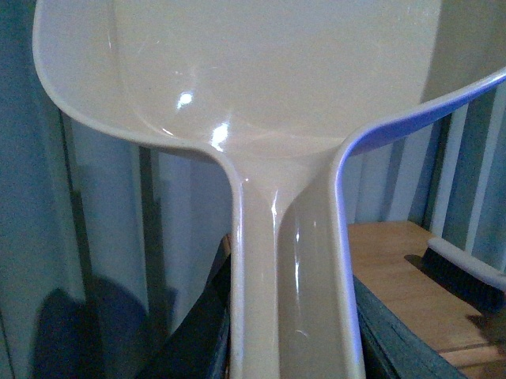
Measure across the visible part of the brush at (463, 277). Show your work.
Real span ~ 6.9 cm
Edge pixels: (454, 294), (475, 258)
Apparent span = sqrt((475 - 454)**2 + (294 - 258)**2) = 42 px
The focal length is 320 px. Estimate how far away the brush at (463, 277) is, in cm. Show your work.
Depth = focal length * real span / apparent span = 320 * 6.9 / 42 = 52.6 cm
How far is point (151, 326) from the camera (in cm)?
69.3
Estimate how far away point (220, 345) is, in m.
0.064
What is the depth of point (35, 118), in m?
0.547
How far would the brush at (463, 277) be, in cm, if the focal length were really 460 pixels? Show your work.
Depth = focal length * real span / apparent span = 460 * 6.9 / 42 = 75.6 cm
